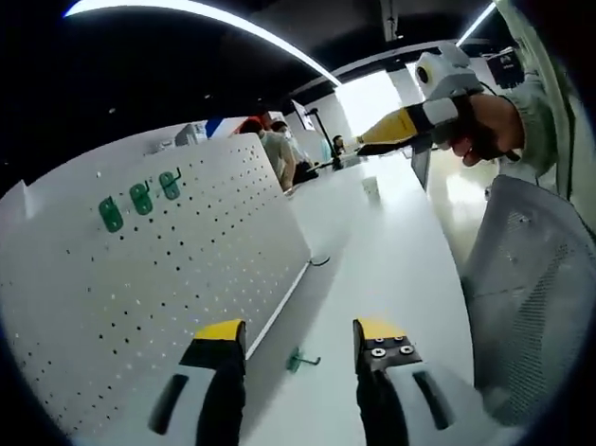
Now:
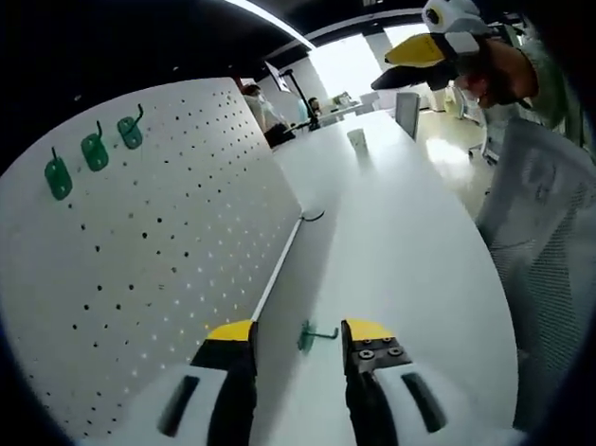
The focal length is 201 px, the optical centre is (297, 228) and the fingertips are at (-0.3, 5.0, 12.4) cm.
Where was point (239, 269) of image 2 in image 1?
[249, 302]
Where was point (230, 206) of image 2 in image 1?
[247, 250]
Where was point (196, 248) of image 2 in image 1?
[215, 282]
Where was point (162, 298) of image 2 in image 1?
[176, 325]
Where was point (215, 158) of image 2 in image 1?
[237, 210]
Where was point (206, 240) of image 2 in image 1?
[224, 277]
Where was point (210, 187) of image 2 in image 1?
[231, 233]
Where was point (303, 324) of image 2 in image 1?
[293, 350]
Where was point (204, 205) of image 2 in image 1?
[225, 248]
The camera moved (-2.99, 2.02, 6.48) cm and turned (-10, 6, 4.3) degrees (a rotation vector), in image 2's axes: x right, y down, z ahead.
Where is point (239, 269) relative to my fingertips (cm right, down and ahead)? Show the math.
In image 1: (249, 302)
Lens distortion: small
With the camera's turn undone = (249, 302) rotated by (10, -6, -4.3) degrees = (233, 270)
Shift in x = 233 - 239 = -6 px, too small to triangulate
Depth by eye ~ 28.2 cm
Right of the camera ~ -8.6 cm
Down from the camera ~ 6.0 cm
Offset = (right, down, depth) - fingertips = (-8.6, 6.0, 28.2) - (-0.3, 5.0, 12.4) = (-8.3, 1.0, 15.8) cm
If I closed now, would that point be between the fingertips? no
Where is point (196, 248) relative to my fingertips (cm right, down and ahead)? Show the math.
In image 1: (215, 282)
Lens distortion: small
With the camera's turn undone = (215, 282) rotated by (10, -6, -4.3) degrees = (196, 254)
Shift in y = 254 - 248 = 6 px, too small to triangulate
Depth by eye ~ 22.3 cm
Right of the camera ~ -12.4 cm
Down from the camera ~ 2.5 cm
Offset = (right, down, depth) - fingertips = (-12.4, 2.5, 22.3) - (-0.3, 5.0, 12.4) = (-12.1, -2.5, 9.9) cm
If I closed now, would that point be between the fingertips? no
